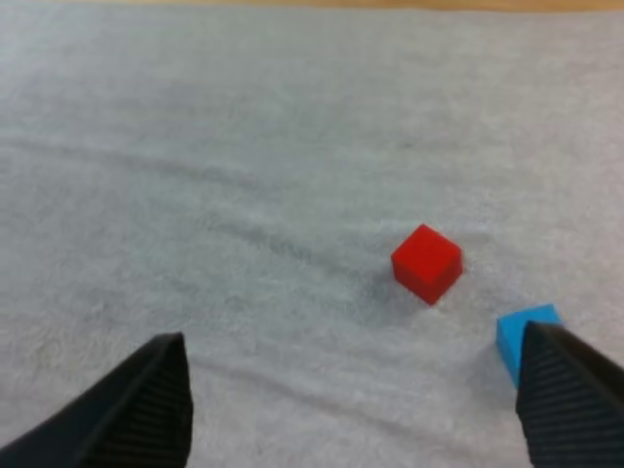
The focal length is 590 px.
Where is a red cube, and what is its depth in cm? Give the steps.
Pixel: (427, 267)
Edges: (405, 241), (450, 285)
Apparent size = sqrt((450 - 405)^2 + (285 - 241)^2) = 63 px
Real size ≈ 4.8 cm
Depth = focal length * real size / apparent size = 590 * 4.8 / 63 = 45.0 cm
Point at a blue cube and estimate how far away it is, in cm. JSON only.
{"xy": [510, 326], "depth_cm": 39.4}
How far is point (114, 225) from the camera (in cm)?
55.2
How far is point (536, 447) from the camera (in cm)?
10.6
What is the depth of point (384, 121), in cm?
56.1
